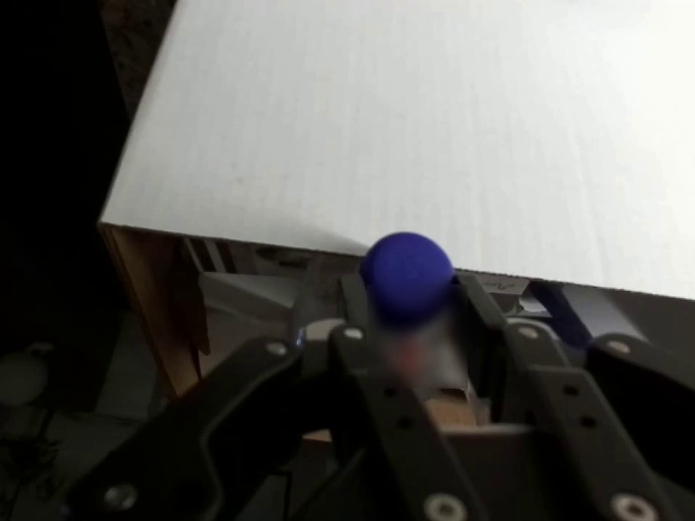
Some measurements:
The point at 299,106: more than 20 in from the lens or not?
No
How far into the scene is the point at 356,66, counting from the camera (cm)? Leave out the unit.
24
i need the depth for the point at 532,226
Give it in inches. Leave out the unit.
8
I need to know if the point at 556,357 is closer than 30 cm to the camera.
Yes
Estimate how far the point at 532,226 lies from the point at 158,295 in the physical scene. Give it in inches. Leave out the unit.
7
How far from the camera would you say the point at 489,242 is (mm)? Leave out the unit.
202
